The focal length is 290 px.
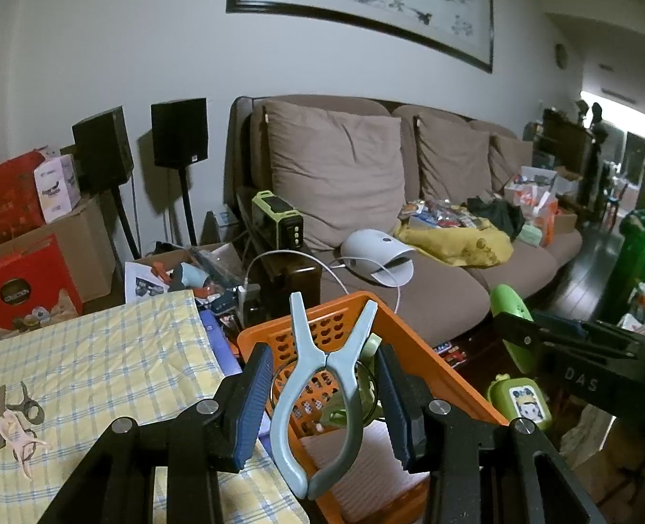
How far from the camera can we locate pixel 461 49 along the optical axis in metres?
1.28

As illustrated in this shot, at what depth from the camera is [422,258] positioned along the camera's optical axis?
3.011ft

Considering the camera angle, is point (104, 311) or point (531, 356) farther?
point (104, 311)

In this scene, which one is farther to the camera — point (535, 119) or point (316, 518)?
point (535, 119)

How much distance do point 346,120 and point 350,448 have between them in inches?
41.81

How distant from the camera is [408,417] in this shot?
70 mm

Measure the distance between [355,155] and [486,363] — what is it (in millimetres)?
961

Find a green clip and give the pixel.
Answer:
(342,412)

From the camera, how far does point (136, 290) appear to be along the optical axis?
64.2 centimetres

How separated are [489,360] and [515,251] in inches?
18.16

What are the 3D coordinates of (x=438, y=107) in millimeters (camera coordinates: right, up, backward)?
(645, 872, -1406)

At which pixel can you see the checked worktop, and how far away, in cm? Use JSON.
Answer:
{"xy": [100, 350], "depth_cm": 31.5}

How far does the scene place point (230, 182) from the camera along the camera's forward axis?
1.12m

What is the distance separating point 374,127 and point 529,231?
0.81 m

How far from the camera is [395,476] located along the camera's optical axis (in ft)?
0.91

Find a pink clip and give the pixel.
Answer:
(19, 434)

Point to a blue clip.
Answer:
(320, 398)

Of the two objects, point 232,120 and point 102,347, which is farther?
point 232,120

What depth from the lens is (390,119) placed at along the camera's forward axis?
1078 millimetres

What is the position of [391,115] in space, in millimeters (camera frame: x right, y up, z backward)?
(294, 626, -1130)

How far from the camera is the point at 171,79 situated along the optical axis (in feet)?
2.67
